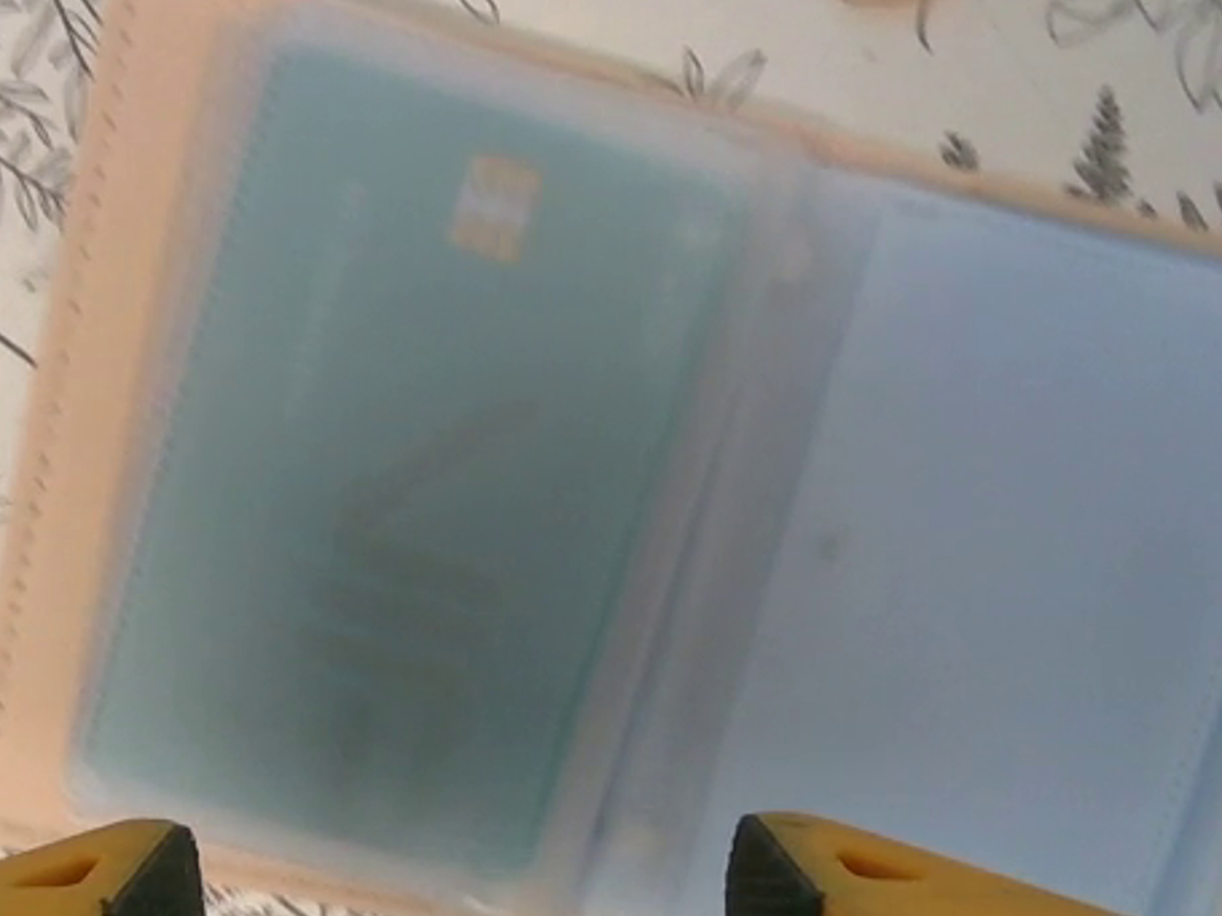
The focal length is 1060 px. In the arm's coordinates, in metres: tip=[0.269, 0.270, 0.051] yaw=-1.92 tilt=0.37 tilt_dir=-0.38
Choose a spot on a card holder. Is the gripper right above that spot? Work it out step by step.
Card holder: at (997, 514)
Where the gripper would land: (461, 746)
Offset right in the picture ≈ 0.064 m
Offset up in the picture ≈ 0.028 m
Picture right, in the arm's axes = (cos(yaw), sin(yaw)) = (cos(-1.92), sin(-1.92)) = (-0.342, -0.940)
Picture up, in the arm's axes = (-sin(yaw), cos(yaw)) = (0.940, -0.342)
Move = offset right * picture right + offset up * picture up = 0.064 * (-0.342, -0.940) + 0.028 * (0.940, -0.342) = (0.004, -0.070) m
Goal = tip + move = (0.269, 0.270) + (0.004, -0.070) = (0.273, 0.200) m
Distance to move = sqrt(0.004^2 + (-0.070)^2) = 0.070 m
Lined up (within 0.02 m)? 0.070 >= 0.02, so no
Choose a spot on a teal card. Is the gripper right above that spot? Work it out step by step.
Teal card: at (366, 541)
Where the gripper would land: (461, 746)
Offset right in the picture ≈ -0.011 m
Offset up in the picture ≈ 0.026 m
Picture right, in the arm's axes = (cos(yaw), sin(yaw)) = (cos(-1.92), sin(-1.92)) = (-0.342, -0.940)
Picture up, in the arm's axes = (-sin(yaw), cos(yaw)) = (0.940, -0.342)
Move = offset right * picture right + offset up * picture up = -0.011 * (-0.342, -0.940) + 0.026 * (0.940, -0.342) = (0.028, 0.001) m
Goal = tip + move = (0.269, 0.270) + (0.028, 0.001) = (0.297, 0.271) m
Distance to move = sqrt(0.028^2 + 0.001^2) = 0.028 m
Lined up (within 0.02 m)? 0.028 >= 0.02, so no
